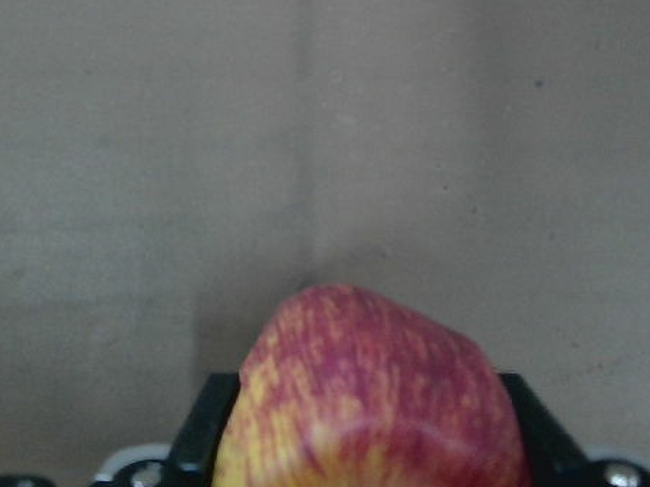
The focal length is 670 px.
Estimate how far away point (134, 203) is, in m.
0.169
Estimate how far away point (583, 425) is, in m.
0.182
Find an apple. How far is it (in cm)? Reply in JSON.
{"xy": [371, 427], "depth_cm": 11.3}
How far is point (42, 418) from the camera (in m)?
0.171
